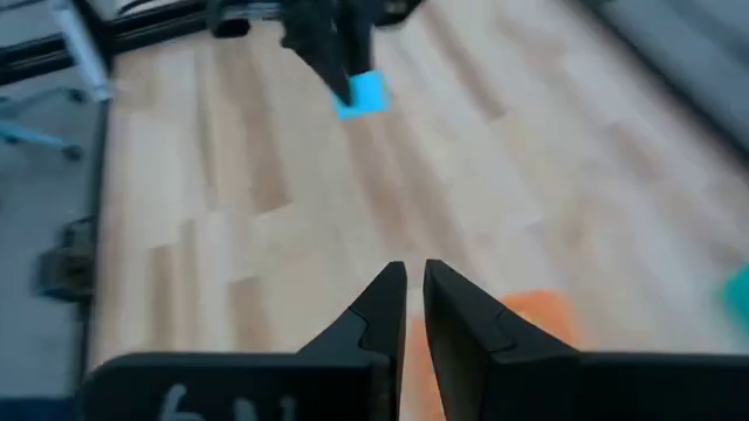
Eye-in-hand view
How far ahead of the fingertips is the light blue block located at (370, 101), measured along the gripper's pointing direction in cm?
21.4 centimetres.
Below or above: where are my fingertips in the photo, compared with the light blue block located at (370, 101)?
Below.
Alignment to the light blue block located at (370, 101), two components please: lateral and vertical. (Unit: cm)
Left by 1.8 centimetres and up by 3.4 centimetres.
